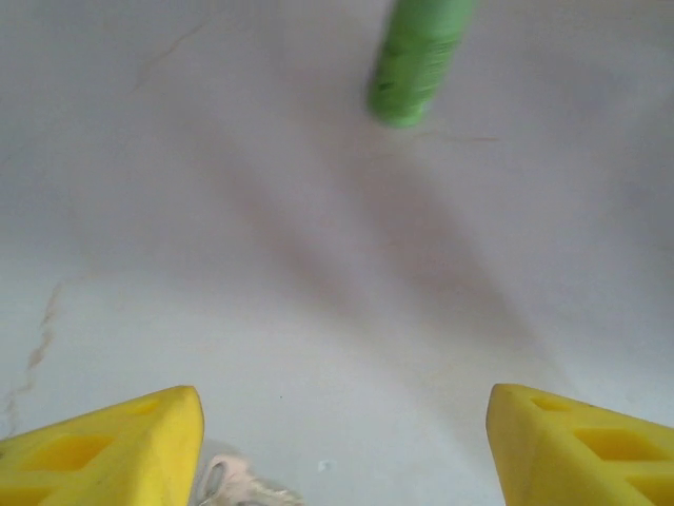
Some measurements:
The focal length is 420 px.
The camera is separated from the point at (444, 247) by 28.7 centimetres.
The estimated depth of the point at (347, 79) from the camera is 34.7 centimetres.
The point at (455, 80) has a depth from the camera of 36.8 centimetres.
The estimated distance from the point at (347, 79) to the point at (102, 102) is 18.9 centimetres.
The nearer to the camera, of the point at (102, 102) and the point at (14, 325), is the point at (14, 325).
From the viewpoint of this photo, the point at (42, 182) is 26.3 centimetres away.
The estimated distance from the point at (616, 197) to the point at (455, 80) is 16.7 centimetres.
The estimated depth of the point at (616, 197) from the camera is 33.3 centimetres.
